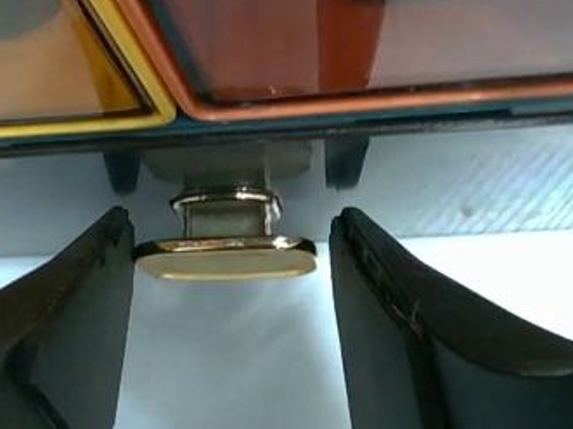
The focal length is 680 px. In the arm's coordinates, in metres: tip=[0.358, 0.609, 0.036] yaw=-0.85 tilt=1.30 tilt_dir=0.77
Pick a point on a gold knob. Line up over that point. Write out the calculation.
Gold knob: pixel (225, 255)
Spot straight below the gripper: (229, 223)
Gap right in the image ≈ 0.001 m
Gap up in the image ≈ -0.011 m
Image right, in the arm's axes = (cos(yaw), sin(yaw)) = (cos(-0.85), sin(-0.85)) = (0.660, -0.751)
Image up, in the arm's axes = (-sin(yaw), cos(yaw)) = (0.751, 0.660)
Move = gap right × image right + gap up × image up = 0.001 × (0.660, -0.751) + (-0.011) × (0.751, 0.660) = (-0.008, -0.008) m
New position = tip + move = (0.358, 0.609) + (-0.008, -0.008) = (0.350, 0.601) m
Length of the move = √((-0.008)² + (-0.008)²) = 0.011 m
Already lined up (within 0.02 m)? 0.011 < 0.02, so yes
